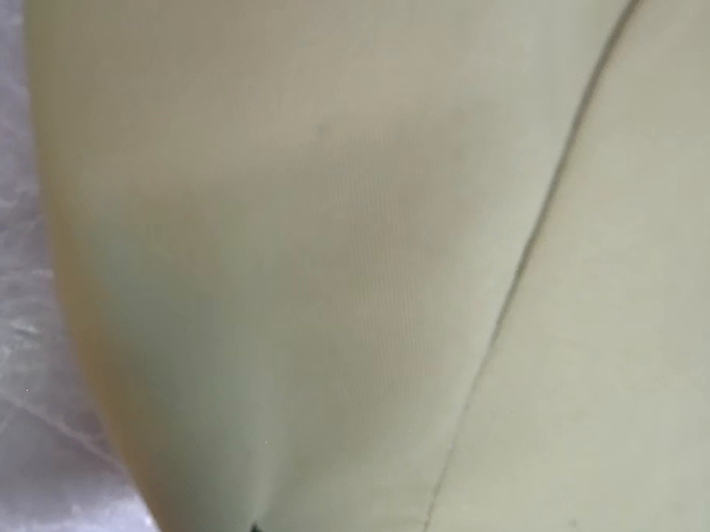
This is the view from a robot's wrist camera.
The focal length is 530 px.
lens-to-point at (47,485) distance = 10 cm
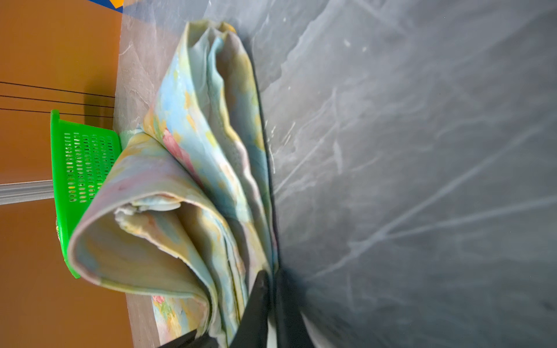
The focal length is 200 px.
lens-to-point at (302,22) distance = 8 cm
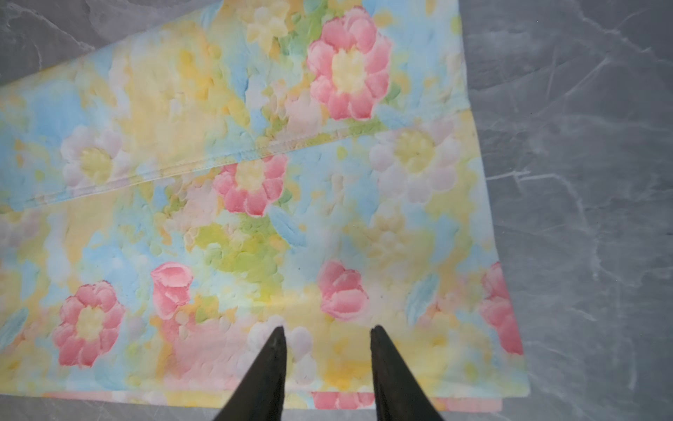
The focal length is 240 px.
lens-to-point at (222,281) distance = 15 cm
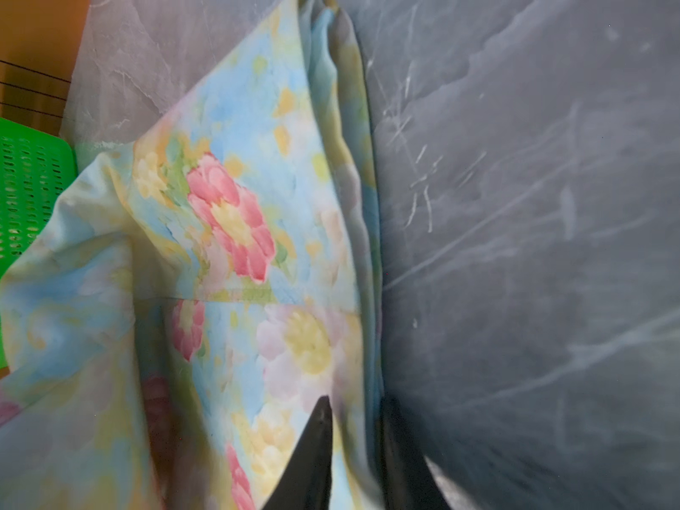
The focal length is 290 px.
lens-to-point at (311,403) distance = 11 cm
